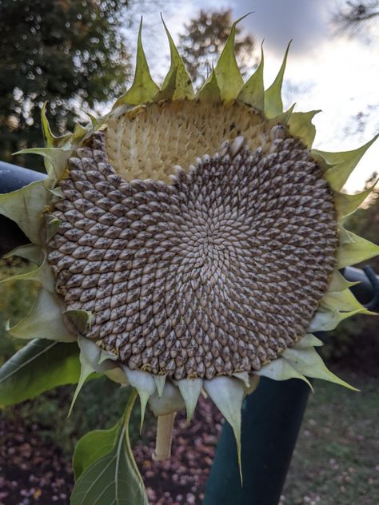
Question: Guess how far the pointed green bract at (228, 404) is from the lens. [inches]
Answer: 18.6 in

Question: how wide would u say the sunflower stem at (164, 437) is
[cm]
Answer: 1.1 cm

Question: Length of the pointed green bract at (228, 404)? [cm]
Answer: 6.8 cm

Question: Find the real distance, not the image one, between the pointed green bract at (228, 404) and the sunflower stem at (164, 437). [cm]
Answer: 8.4 cm

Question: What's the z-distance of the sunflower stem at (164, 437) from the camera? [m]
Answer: 0.536 m

